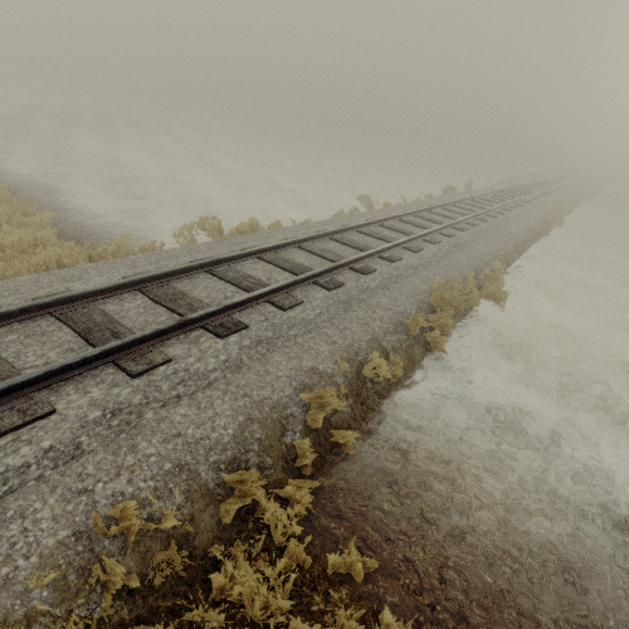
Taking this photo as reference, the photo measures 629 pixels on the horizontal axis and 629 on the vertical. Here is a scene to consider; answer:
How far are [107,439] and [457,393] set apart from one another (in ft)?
18.1

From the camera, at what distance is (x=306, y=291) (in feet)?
25.8

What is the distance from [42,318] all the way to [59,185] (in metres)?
10.9

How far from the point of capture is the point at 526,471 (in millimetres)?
5588

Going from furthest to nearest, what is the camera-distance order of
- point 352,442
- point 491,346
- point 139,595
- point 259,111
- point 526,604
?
1. point 259,111
2. point 491,346
3. point 352,442
4. point 526,604
5. point 139,595

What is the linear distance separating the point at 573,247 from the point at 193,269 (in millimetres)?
20808

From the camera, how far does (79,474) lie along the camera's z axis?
12.5ft

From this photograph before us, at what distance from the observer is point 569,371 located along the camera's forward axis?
8.65 m

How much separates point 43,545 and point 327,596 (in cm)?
247

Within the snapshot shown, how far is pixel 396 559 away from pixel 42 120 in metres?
31.9

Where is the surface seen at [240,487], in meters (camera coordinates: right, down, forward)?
(-0.74, 1.76, 4.03)

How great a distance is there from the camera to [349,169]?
3279 centimetres

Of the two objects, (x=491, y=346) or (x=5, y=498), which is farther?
(x=491, y=346)

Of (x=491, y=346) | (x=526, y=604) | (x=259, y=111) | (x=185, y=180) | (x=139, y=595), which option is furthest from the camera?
(x=259, y=111)

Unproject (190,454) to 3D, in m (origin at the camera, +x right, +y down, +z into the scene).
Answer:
(-1.30, 1.49, 4.23)

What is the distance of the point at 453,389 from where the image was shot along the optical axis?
718 centimetres

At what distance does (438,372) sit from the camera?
760 cm

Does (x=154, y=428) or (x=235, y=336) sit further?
(x=235, y=336)

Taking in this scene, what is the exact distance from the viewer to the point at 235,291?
291 inches

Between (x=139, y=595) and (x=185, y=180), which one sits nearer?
(x=139, y=595)

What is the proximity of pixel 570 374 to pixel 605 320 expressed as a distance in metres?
5.11
